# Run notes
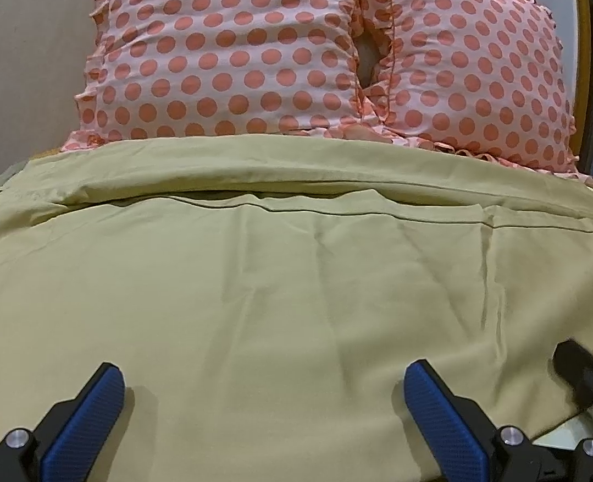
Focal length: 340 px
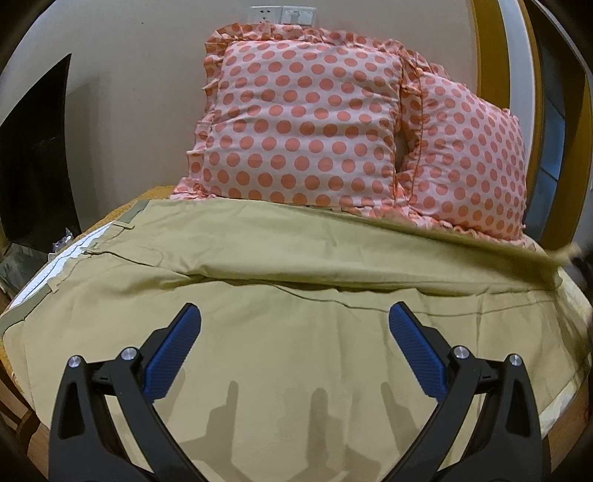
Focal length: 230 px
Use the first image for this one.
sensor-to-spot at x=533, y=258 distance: 205 mm
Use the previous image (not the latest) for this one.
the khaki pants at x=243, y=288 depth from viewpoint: 160 mm
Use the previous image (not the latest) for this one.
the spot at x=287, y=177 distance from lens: 264 mm
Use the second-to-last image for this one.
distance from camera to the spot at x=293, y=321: 141 mm
